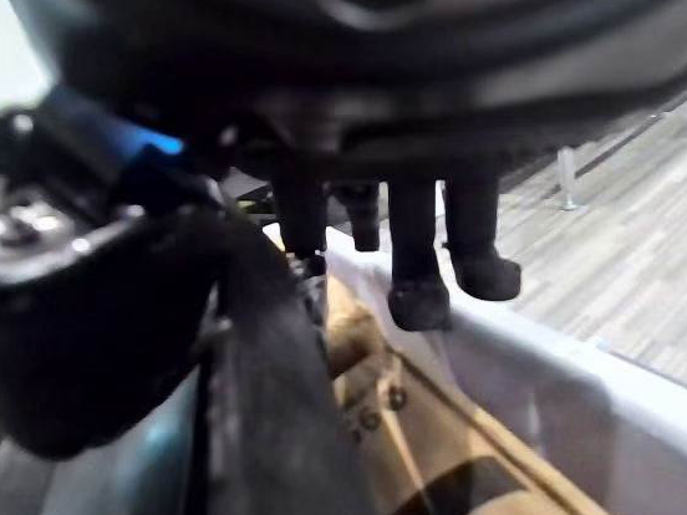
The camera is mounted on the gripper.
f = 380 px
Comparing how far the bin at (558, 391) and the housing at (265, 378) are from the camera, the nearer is the housing.
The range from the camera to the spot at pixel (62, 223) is 4.5 centimeters.
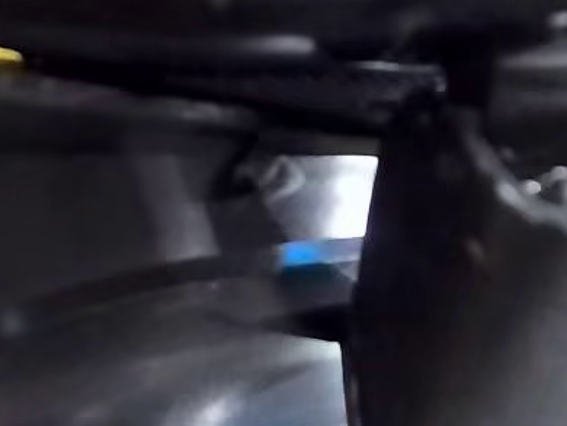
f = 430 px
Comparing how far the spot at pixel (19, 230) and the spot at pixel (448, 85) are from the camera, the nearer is the spot at pixel (448, 85).
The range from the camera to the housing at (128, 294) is 10.8 centimeters.
